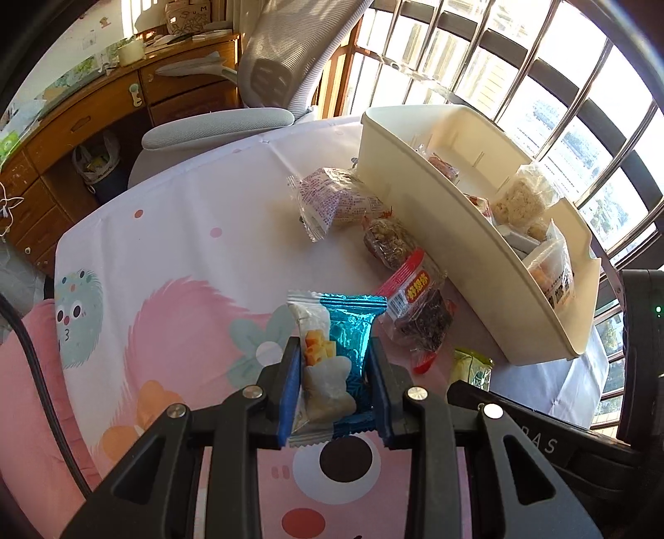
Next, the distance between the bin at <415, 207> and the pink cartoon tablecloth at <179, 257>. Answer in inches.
The actual distance between the bin at <415, 207> and the pink cartoon tablecloth at <179, 257> is close to 9.2 in.
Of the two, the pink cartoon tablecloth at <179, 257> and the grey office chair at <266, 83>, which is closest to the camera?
Measured from the camera, the closer of the pink cartoon tablecloth at <179, 257> and the grey office chair at <266, 83> is the pink cartoon tablecloth.
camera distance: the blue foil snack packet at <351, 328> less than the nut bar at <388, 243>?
Yes
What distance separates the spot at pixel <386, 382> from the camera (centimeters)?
The camera is separated from the spot at pixel <386, 382> by 8.3 cm.
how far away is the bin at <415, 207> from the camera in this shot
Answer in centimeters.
The distance between the lens and the bin at <415, 207> is 22.8 cm.
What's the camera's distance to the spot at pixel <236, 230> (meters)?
The spot at pixel <236, 230> has a depth from the camera of 0.236 m.
